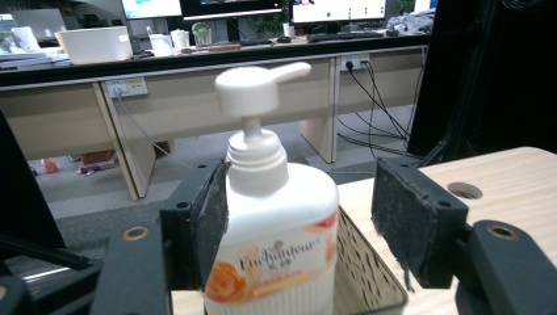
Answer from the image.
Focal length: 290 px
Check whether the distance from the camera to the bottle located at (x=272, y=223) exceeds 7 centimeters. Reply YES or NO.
YES
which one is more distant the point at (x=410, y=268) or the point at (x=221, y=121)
the point at (x=221, y=121)
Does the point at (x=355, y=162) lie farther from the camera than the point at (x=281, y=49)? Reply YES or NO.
YES
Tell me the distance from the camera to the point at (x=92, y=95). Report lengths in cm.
136 centimeters
